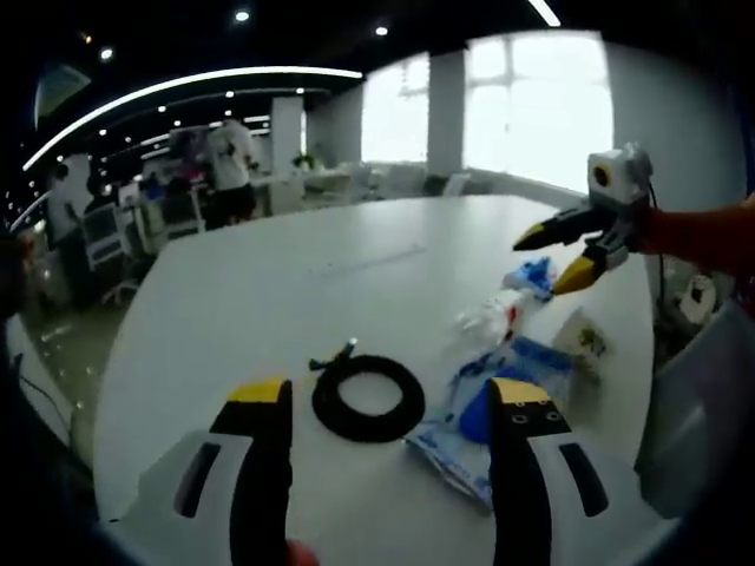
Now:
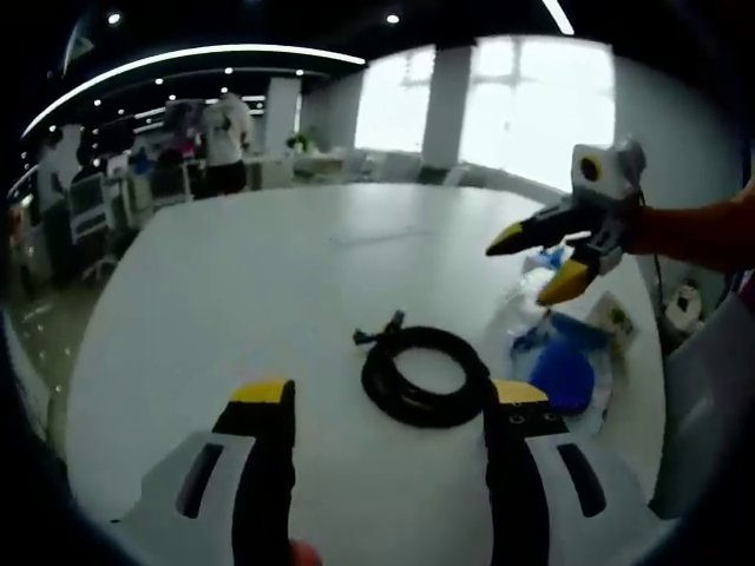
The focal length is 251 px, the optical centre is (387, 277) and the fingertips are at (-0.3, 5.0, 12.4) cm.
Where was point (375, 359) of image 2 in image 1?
[323, 384]
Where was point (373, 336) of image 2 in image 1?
[324, 364]
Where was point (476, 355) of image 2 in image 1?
[415, 381]
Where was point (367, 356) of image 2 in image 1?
[317, 382]
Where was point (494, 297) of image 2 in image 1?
[456, 321]
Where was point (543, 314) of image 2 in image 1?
[503, 337]
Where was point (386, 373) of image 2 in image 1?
[330, 397]
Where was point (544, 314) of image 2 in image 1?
[504, 337]
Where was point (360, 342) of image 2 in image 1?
[314, 368]
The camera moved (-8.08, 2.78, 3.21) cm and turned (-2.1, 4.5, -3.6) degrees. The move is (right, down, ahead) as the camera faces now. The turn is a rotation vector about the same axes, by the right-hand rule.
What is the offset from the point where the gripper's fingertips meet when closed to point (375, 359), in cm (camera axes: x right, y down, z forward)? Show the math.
Match in image 1: (323, 384)
Lens distortion: too large to triangulate
Depth by eye ≈ 19.8 cm
Right of the camera ≈ -1.0 cm
Down from the camera ≈ 6.7 cm
From the fingertips = (right, down, depth) - fingertips = (-1.0, 6.7, 19.8) - (-0.3, 5.0, 12.4) = (-0.7, 1.7, 7.4) cm
Would the fingertips close on that exact spot? no
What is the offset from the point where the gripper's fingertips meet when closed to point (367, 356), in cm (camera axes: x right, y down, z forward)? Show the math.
Match in image 1: (317, 382)
Lens distortion: too large to triangulate
Depth by eye ≈ 20.3 cm
Right of the camera ≈ -1.7 cm
Down from the camera ≈ 6.7 cm
From the fingertips = (right, down, depth) - fingertips = (-1.7, 6.7, 20.3) - (-0.3, 5.0, 12.4) = (-1.4, 1.7, 7.9) cm
Would the fingertips close on that exact spot? no
